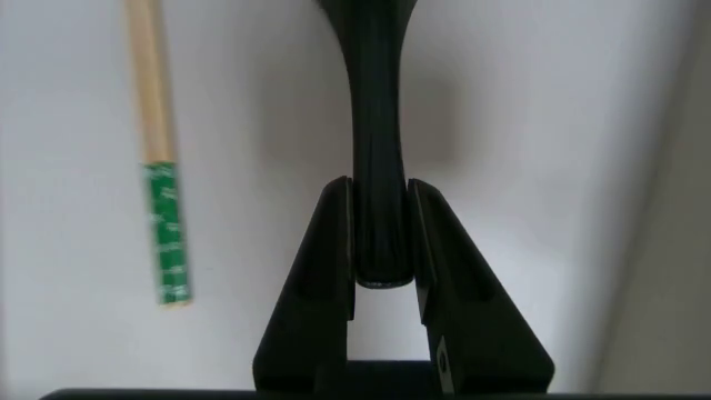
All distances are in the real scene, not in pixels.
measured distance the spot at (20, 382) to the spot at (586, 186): 33.8 cm
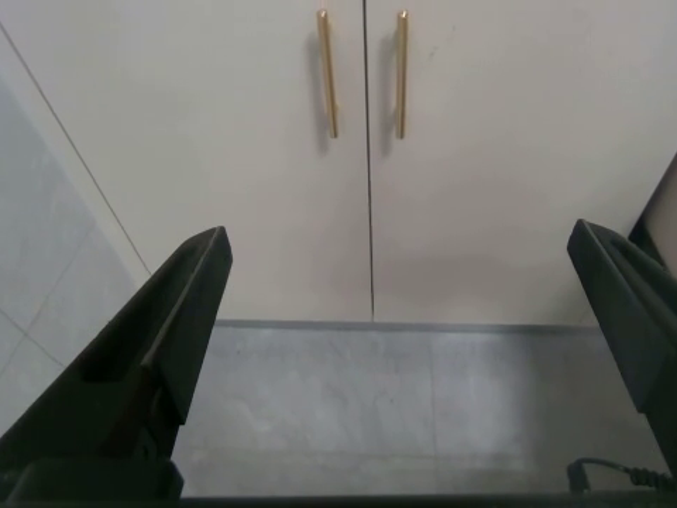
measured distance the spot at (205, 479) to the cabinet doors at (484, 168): 75.9 cm
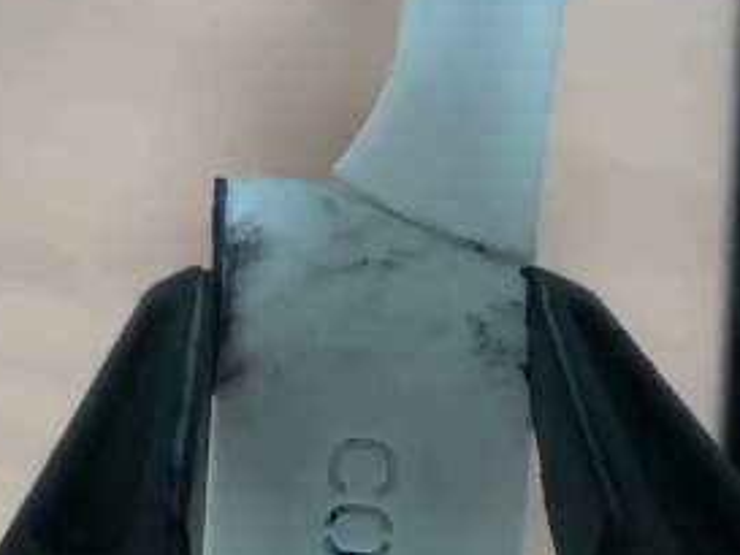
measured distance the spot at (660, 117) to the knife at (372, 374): 35.3 cm
